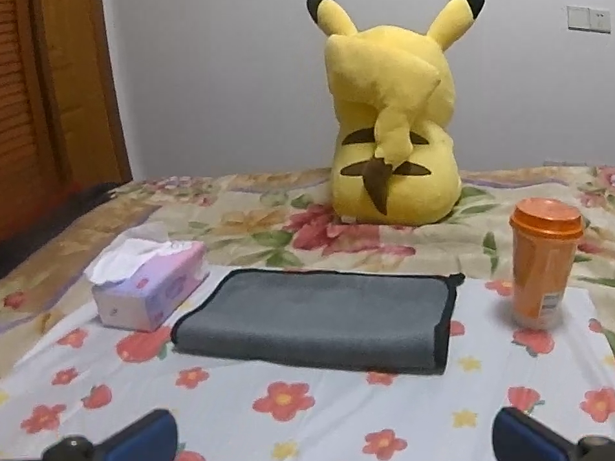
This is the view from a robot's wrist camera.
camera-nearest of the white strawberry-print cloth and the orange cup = the white strawberry-print cloth
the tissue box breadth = 7.4 centimetres
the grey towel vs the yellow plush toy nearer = the grey towel
